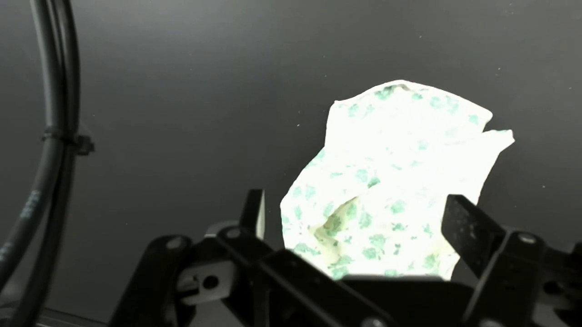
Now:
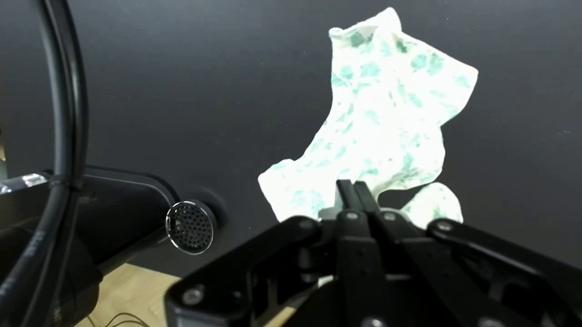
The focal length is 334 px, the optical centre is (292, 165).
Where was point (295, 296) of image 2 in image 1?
on the gripper
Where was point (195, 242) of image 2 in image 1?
out of view
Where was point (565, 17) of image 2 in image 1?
out of view
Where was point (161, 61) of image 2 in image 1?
[131, 191]
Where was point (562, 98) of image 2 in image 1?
out of view
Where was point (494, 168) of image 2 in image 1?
out of view
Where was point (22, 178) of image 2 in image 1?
out of view
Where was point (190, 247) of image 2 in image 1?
out of view
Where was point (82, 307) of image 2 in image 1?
out of view
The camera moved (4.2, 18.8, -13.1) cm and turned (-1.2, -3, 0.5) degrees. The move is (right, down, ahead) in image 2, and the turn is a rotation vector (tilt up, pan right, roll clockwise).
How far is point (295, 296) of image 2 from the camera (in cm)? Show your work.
Match in image 1: it moves with the camera, so can't triangulate
Estimated depth: about 11.7 cm
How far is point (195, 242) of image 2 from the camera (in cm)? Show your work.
Match in image 1: out of view, so can't triangulate
Estimated depth: about 54.6 cm
